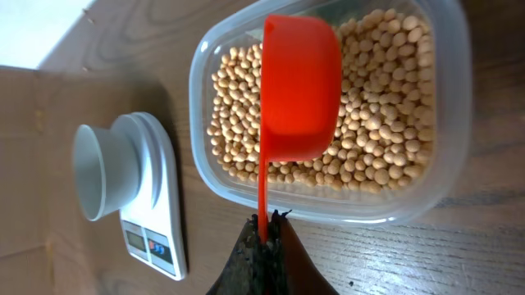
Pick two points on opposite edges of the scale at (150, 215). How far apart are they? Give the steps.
Physical size ≈ 22.0 cm
Opposite edges: (139, 113), (156, 269)
Apparent size = √((156 − 139)² + (269 − 113)²) = 157 px
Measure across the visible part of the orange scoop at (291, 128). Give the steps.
Physical size ≈ 2.9 cm
Opposite edges: (260, 128), (333, 130)
Apparent size = √((333 − 260)² + (130 − 128)²) = 73 px
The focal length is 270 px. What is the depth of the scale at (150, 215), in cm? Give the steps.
Depth = focal length × physical size ÷ apparent size = 270 × 22.0 ÷ 157 = 37.8 cm
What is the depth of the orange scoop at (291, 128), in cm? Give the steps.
Depth = focal length × physical size ÷ apparent size = 270 × 2.9 ÷ 73 = 10.7 cm
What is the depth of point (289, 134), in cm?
10.0
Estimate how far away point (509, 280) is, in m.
0.141
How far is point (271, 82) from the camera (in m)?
0.097
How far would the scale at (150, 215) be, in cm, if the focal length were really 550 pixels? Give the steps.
Depth = focal length × physical size ÷ apparent size = 550 × 22.0 ÷ 157 = 77.1 cm
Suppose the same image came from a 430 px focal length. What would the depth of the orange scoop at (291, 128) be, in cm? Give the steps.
Depth = focal length × physical size ÷ apparent size = 430 × 2.9 ÷ 73 = 17.1 cm
